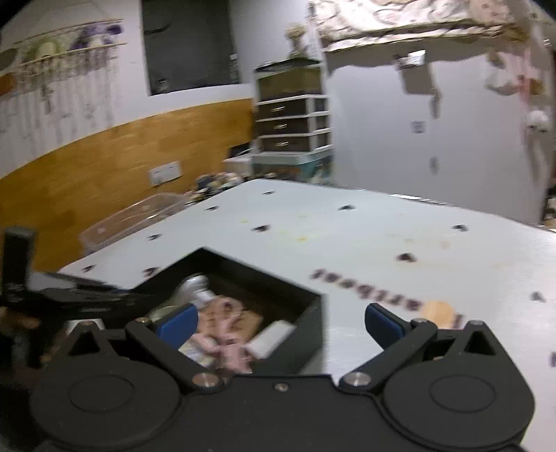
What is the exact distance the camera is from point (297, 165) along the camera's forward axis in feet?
3.759

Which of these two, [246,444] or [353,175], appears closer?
[246,444]

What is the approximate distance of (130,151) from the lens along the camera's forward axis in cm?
101.4

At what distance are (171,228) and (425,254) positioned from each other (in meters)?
0.552

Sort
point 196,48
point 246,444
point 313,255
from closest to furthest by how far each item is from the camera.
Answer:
point 246,444, point 313,255, point 196,48

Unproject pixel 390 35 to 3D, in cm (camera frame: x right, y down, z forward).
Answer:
(46.1, -89.0, 78.1)

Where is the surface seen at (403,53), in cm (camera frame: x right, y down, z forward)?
(52.4, -82.5, 81.8)

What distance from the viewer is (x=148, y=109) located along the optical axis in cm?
101.7

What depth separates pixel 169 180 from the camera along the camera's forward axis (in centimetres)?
121.0

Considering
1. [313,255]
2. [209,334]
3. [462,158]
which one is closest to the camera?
[209,334]

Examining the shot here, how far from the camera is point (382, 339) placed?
10.4 cm

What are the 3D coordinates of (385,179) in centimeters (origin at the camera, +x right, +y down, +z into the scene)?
(50.2, -30.6, 118.9)

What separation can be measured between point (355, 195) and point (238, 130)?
3.628ft

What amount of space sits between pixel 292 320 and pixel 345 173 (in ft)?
3.905

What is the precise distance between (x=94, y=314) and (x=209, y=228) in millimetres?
378

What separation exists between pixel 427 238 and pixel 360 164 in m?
0.933

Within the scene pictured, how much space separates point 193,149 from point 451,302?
1.344 meters

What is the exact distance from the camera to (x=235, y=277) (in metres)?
0.320

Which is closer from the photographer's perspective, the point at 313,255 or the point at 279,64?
the point at 313,255

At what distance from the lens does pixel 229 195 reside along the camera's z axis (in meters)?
0.755

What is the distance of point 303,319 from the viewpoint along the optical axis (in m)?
0.206

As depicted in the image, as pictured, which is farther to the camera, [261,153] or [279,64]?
[261,153]

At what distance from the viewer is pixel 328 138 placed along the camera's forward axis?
1.264 m
